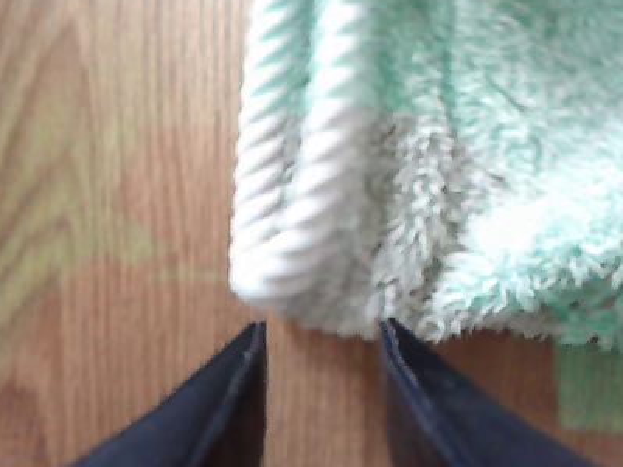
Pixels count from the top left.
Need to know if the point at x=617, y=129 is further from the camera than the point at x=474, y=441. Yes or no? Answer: yes
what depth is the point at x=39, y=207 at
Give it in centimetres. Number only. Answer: 19.5
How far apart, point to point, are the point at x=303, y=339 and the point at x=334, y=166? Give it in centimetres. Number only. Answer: 5.2
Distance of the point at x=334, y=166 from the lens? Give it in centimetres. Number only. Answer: 13.7
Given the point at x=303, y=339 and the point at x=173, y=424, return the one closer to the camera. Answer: point at x=173, y=424
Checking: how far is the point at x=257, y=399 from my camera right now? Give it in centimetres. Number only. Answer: 11.9
